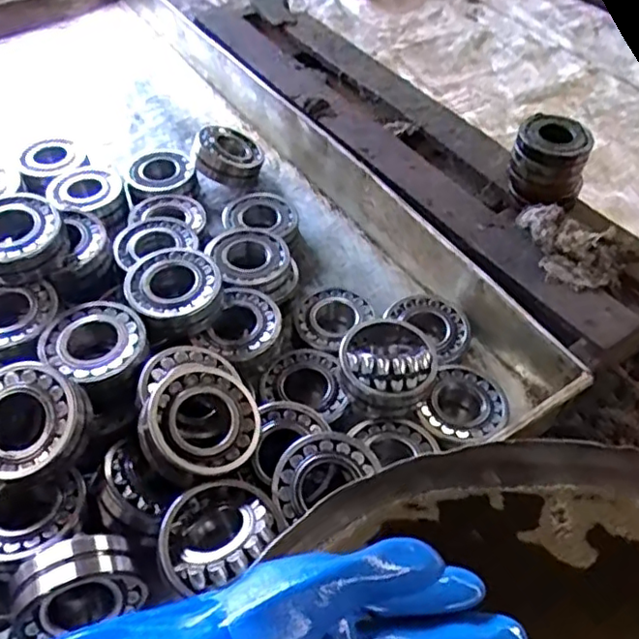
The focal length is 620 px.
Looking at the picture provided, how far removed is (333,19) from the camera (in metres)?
1.481

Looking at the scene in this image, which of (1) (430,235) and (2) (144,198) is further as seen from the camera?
(2) (144,198)

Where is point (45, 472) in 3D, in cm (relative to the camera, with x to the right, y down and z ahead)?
(-25.8, 14.4, 58.3)

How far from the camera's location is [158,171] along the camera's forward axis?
0.959 metres

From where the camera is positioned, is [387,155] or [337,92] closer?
[387,155]

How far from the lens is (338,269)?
90.5cm

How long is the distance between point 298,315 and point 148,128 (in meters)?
0.525

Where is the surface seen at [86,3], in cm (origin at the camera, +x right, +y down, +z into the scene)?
(-52.2, -70.9, 138.8)

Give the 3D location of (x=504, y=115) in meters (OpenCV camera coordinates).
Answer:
(0.393, -0.432, 1.311)

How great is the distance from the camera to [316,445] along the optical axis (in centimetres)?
61.9

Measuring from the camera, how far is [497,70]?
1.382 m

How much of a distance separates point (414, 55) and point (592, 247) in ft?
2.436

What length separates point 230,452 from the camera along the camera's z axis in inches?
23.35

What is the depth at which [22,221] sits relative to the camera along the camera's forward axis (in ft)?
2.392

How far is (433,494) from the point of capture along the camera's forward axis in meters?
0.510

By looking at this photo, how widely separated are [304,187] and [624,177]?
66.3 centimetres

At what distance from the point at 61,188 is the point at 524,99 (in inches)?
37.74

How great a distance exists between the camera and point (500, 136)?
1.280 meters

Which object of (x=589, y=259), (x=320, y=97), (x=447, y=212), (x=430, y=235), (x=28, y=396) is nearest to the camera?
(x=28, y=396)

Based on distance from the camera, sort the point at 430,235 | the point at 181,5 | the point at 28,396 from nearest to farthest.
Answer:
the point at 28,396 < the point at 430,235 < the point at 181,5

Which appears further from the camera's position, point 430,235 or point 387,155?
point 387,155

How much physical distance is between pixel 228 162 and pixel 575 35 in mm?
987

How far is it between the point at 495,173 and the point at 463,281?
33.8 cm
